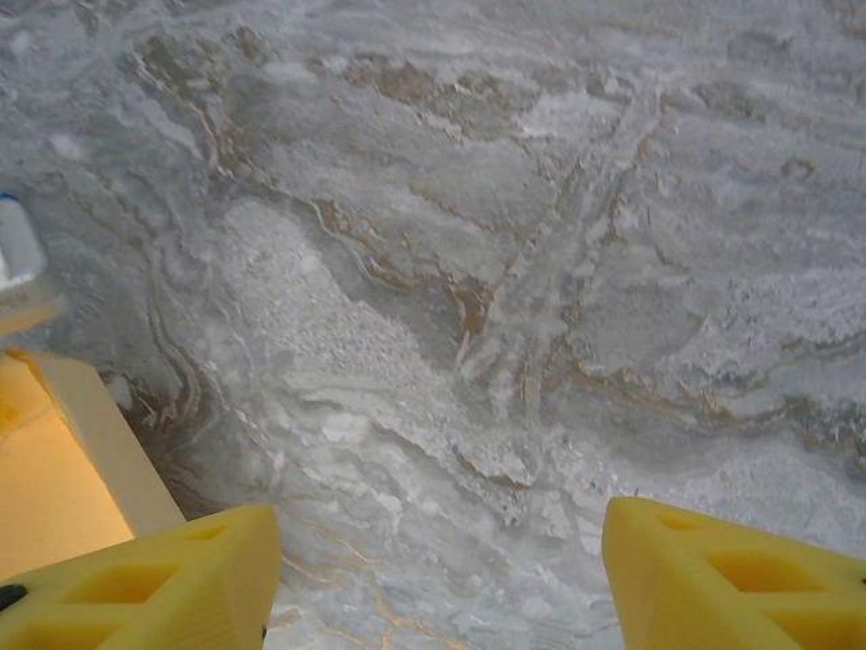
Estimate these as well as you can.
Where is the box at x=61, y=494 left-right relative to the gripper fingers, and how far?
18.7 centimetres to the left or so.

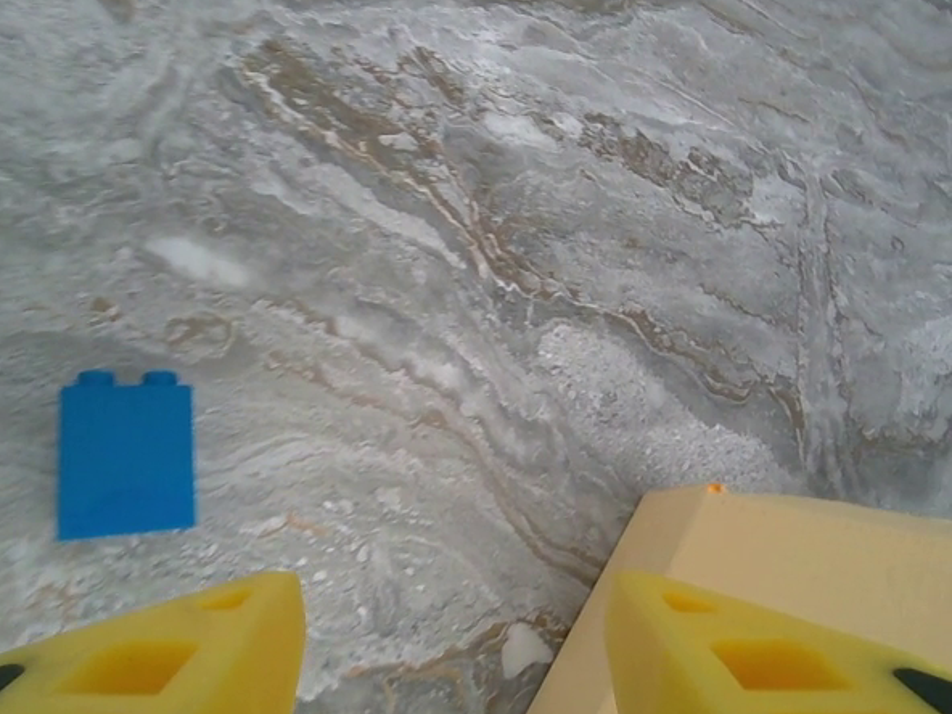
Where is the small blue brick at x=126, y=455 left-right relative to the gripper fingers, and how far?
8.4 centimetres to the left or so.

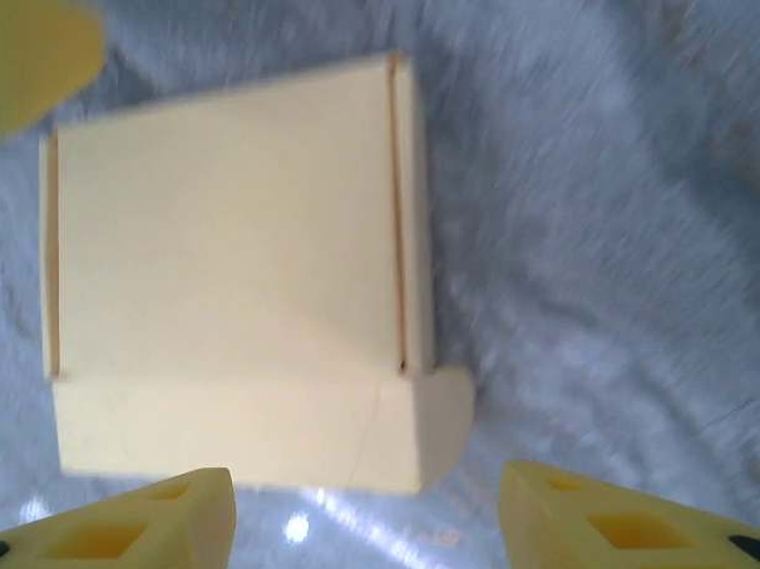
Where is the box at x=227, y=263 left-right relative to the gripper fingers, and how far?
4.8 centimetres to the left or so.

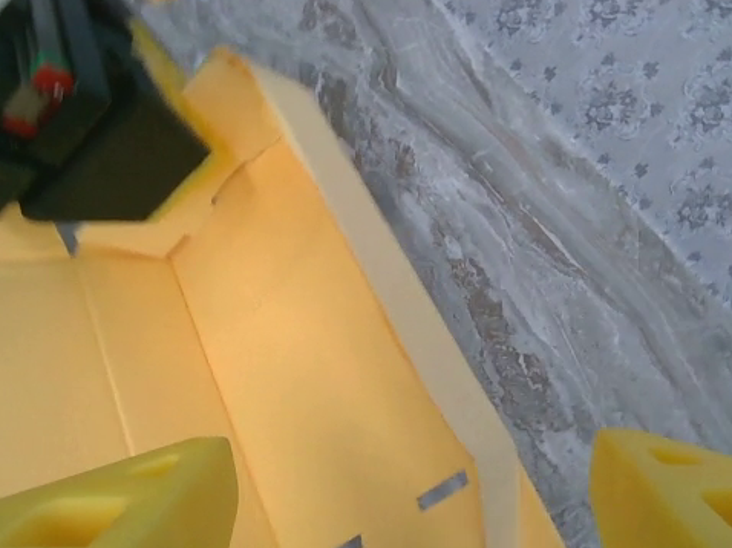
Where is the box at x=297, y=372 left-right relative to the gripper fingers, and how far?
4.0 centimetres to the left or so.

